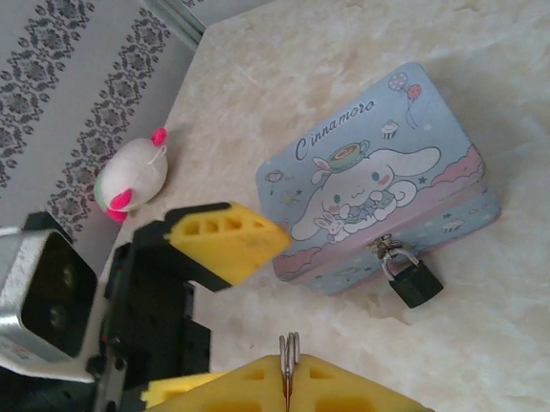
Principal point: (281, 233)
(1) Roughly where is the padlock relative to the camera, in millimetres? Use x right, y down, z forward for the axes and give x, y, z.
Solution: (104, 39, 290)
